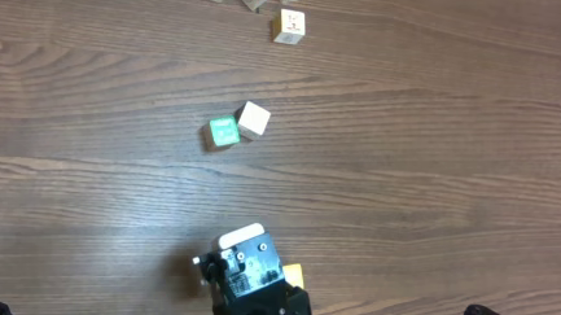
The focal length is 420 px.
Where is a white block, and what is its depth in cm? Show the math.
Pixel: (251, 117)
Edge pixels: (244, 135), (258, 106)
Size in the image = sqrt((258 - 244)**2 + (135 - 106)**2) = 32 px
True size ~ 3.7 cm
Depth = focal length * true size / size in the image = 420 * 3.7 / 32 = 48.6 cm
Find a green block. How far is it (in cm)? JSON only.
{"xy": [223, 131], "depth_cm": 46.2}
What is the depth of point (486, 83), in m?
0.63
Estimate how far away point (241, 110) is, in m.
0.48
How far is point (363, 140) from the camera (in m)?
0.55
